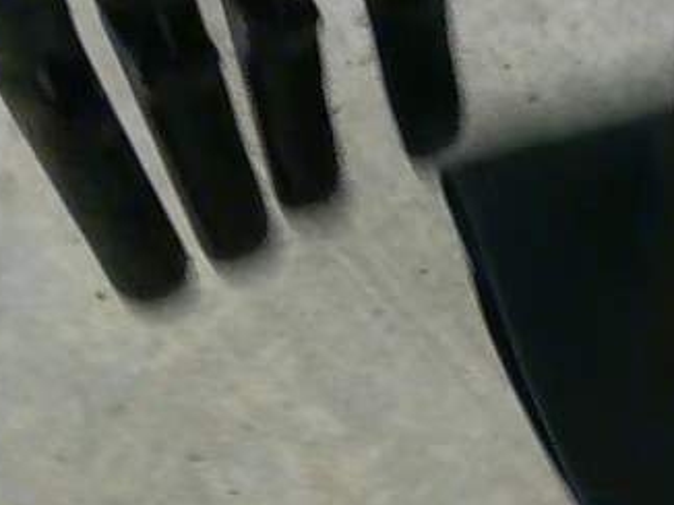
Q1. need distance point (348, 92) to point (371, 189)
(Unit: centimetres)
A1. 6.7 cm

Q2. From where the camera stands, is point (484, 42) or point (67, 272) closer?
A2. point (67, 272)

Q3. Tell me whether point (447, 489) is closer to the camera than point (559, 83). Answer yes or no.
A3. yes

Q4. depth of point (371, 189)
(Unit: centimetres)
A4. 52.4 cm

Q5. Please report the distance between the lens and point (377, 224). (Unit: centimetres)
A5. 51.7 cm

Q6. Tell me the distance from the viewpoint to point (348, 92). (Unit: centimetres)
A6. 54.2 cm

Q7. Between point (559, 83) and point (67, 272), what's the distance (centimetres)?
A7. 34.3 cm

